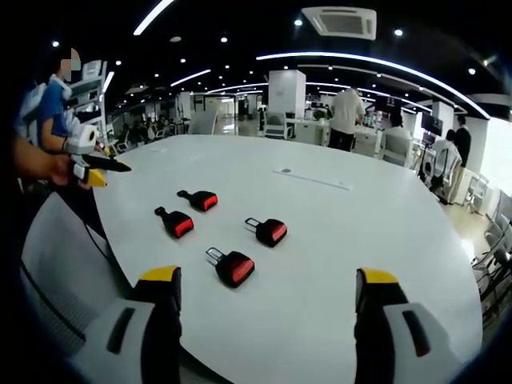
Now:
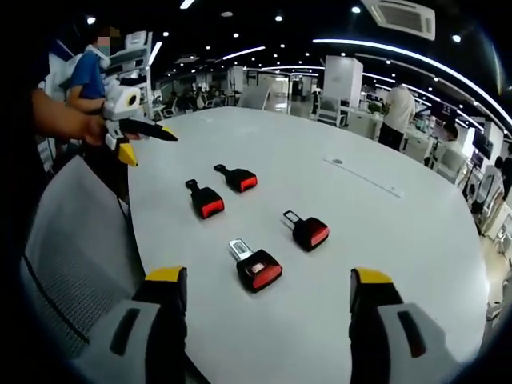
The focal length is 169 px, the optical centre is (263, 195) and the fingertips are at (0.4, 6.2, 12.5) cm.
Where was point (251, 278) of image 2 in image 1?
[230, 274]
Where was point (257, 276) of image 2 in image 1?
[234, 272]
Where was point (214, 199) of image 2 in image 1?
[183, 219]
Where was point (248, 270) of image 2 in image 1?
[226, 269]
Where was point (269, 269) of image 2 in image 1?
[243, 265]
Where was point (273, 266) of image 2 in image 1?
[246, 262]
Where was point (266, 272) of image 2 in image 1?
[241, 268]
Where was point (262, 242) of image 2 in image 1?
[232, 246]
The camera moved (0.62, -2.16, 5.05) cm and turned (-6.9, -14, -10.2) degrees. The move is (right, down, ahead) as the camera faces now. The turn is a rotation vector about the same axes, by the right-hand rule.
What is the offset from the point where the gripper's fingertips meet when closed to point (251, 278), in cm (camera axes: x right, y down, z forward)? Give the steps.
In image 1: (230, 274)
Lens distortion: small
Corrected for the turn = (230, 274) rotated by (6.9, 14, 10.2) degrees = (261, 246)
Disparity in y = 246 - 278 = -32 px
Pixels from centre = 246 - 195 = 51 px
Depth = (focal length × move down - pixels from centre × move ahead) / disparity = (169 × (-2.16) - 51 × 5.05) / (-32) = (-365.04 - 257.55) / (-32) = -622.59 / (-32) = 19.5 cm
Right of the camera ≈ -1.5 cm
Down from the camera ≈ 10.3 cm
From the fingertips = (right, down, depth) - fingertips = (-1.5, 10.3, 19.5) - (0.4, 6.2, 12.5) = (-1.9, 4.1, 7.0) cm
Would the fingertips close on that exact spot? no
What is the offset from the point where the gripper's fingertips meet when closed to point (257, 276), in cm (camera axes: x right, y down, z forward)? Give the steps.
In image 1: (234, 272)
Lens distortion: small
Corrected for the turn = (234, 272) rotated by (6.9, 14, 10.2) degrees = (265, 245)
Disparity in y = 245 - 276 = -31 px
Pixels from centre = 245 - 195 = 50 px
Depth = (focal length × move down - pixels from centre × move ahead) / disparity = (169 × (-2.16) - 50 × 5.05) / (-31) = (-365.04 - 252.5) / (-31) = -617.54 / (-31) = 19.9 cm
Right of the camera ≈ -0.8 cm
Down from the camera ≈ 10.3 cm
From the fingertips = (right, down, depth) - fingertips = (-0.8, 10.3, 19.9) - (0.4, 6.2, 12.5) = (-1.2, 4.1, 7.4) cm
Would the fingertips close on that exact spot? no
